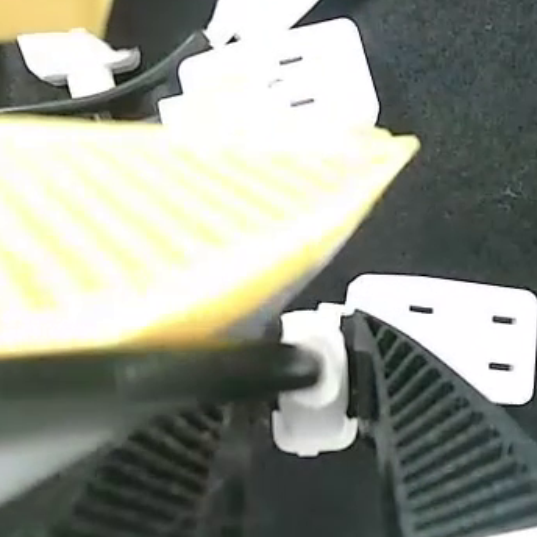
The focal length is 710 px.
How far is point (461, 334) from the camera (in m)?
0.178
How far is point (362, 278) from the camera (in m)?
0.181
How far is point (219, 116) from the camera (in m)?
0.183
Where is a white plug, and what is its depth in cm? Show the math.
Pixel: (75, 60)
Edge pixels: (30, 68), (139, 55)
Span in the image = √((139 − 30)² + (68 − 55)²) = 110 px
True span ≈ 2.8 cm
Depth = focal length × true span ÷ span in the image = 710 × 2.8 ÷ 110 = 18.1 cm
